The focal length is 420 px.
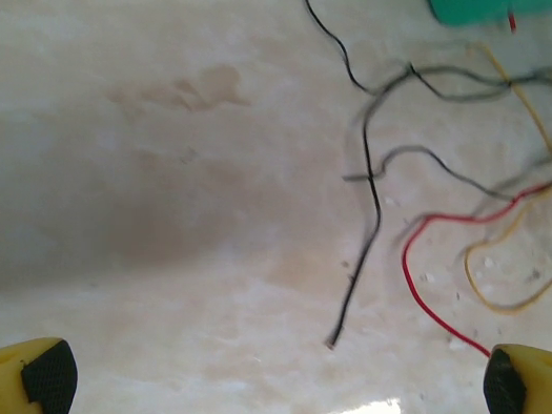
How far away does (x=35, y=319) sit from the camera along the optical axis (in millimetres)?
196

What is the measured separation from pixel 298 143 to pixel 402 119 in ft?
0.253

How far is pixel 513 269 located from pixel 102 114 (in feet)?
0.908

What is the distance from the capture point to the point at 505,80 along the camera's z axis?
306mm

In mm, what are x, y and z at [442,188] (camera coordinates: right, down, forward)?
(110, -12, 274)

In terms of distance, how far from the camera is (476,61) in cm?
30.2

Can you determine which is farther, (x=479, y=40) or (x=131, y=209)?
(x=479, y=40)

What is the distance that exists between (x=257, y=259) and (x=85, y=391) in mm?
107

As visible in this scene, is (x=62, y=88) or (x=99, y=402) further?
(x=62, y=88)

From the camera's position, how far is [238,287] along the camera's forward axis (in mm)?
225

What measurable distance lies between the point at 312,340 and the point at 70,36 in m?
0.214

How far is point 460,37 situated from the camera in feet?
0.989

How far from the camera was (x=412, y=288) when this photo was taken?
0.817 ft

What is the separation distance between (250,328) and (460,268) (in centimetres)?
14.2

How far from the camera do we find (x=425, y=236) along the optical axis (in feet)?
0.865

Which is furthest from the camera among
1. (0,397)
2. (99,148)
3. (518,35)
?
(518,35)

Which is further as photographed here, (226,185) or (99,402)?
(226,185)

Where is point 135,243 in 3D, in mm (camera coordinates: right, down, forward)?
(-73, 19, 215)

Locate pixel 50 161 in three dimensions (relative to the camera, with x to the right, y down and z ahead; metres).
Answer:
(-0.115, -0.023, 0.211)

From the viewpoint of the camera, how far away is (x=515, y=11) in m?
0.290

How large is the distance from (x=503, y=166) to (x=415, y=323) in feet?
0.431

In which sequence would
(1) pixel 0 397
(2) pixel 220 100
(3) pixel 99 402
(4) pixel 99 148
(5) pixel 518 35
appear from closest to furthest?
(1) pixel 0 397 → (3) pixel 99 402 → (4) pixel 99 148 → (2) pixel 220 100 → (5) pixel 518 35

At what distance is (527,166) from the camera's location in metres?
0.298
